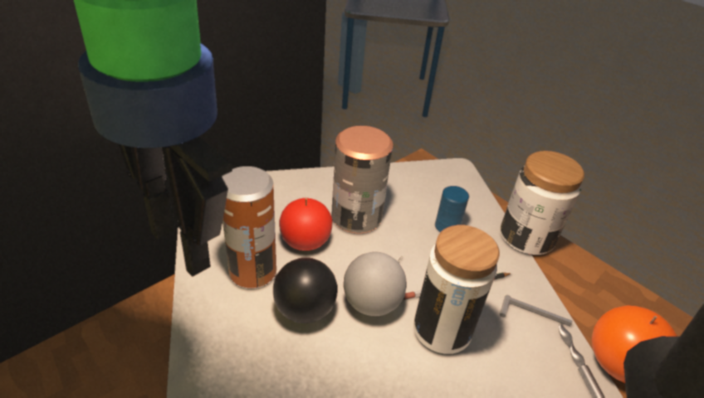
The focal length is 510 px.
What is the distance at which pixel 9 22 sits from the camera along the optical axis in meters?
0.56

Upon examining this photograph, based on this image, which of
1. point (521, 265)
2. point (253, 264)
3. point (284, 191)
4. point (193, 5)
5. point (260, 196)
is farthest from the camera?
point (284, 191)

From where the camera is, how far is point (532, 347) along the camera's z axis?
1.728 feet

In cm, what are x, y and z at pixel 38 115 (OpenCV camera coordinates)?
(-38.8, -10.3, 62.8)

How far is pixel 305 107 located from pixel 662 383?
2.467ft

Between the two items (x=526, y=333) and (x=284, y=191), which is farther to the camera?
(x=284, y=191)

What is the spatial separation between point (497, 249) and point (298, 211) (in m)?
0.23

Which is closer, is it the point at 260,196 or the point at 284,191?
the point at 260,196

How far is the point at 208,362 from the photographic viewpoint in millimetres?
487

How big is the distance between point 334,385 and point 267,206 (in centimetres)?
18.2

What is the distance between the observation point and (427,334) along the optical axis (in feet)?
1.64

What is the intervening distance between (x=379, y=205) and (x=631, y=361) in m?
0.34

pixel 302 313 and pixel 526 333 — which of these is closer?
pixel 302 313

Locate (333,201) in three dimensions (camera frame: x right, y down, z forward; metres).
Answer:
(-0.023, 0.003, 0.628)

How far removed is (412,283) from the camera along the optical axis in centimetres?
58.0

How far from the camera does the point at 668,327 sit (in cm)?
47.6

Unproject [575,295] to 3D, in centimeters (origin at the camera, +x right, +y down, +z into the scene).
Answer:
(25.9, 11.2, 58.6)

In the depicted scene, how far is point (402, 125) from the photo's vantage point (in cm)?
231.0

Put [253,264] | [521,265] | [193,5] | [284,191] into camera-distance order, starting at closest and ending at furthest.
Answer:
[193,5] → [253,264] → [521,265] → [284,191]

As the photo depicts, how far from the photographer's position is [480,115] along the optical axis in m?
2.43

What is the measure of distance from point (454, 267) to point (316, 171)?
1.118 feet

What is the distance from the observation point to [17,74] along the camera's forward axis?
588 millimetres

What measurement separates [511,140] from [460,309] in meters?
1.96
